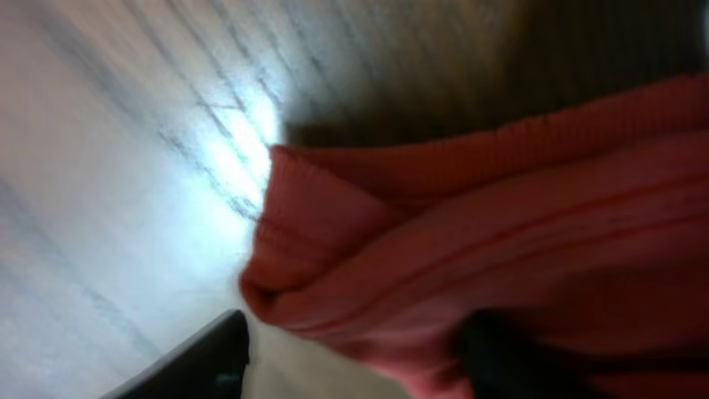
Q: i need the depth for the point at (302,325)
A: 8.4 cm
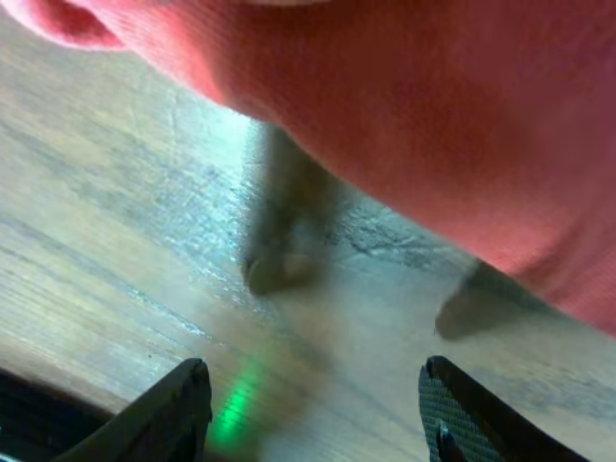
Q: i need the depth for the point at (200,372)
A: 8.9 cm
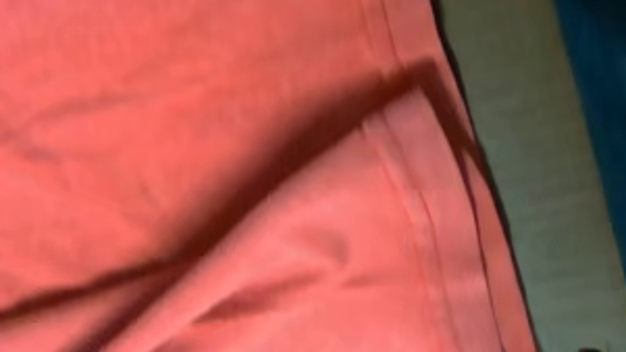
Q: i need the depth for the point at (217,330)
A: 22.5 cm
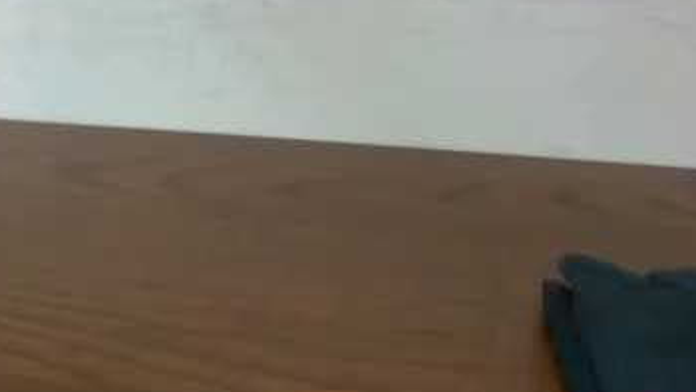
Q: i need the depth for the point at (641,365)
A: 30.9 cm
